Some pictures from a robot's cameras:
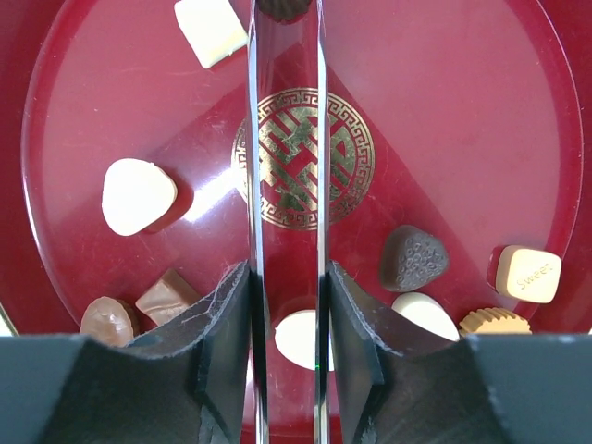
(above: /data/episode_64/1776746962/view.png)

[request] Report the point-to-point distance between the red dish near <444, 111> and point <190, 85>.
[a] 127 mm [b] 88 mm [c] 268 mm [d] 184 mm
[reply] a
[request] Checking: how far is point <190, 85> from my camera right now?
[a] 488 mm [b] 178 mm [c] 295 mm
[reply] b
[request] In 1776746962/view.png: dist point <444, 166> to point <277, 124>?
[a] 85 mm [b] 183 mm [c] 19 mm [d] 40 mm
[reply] a
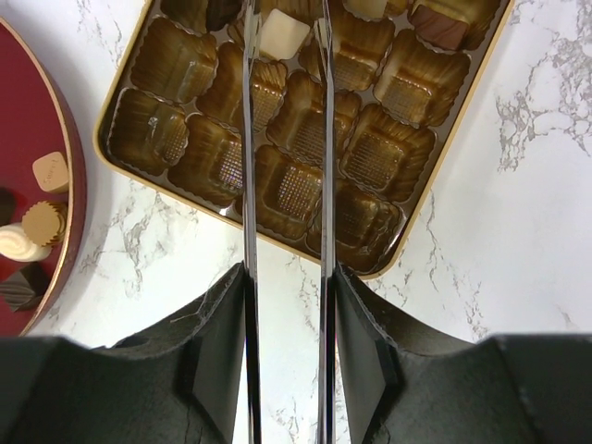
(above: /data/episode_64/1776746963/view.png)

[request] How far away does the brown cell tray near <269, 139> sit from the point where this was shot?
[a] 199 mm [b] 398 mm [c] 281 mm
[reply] a
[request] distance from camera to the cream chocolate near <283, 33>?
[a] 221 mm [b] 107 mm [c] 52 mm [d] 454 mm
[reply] a
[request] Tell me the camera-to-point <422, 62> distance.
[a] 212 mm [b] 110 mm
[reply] a
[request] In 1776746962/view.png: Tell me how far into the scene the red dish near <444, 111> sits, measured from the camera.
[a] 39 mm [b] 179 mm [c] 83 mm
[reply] b
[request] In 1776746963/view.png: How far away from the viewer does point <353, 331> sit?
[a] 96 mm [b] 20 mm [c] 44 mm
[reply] a
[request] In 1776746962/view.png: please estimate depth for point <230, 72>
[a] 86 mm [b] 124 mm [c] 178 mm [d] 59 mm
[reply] c
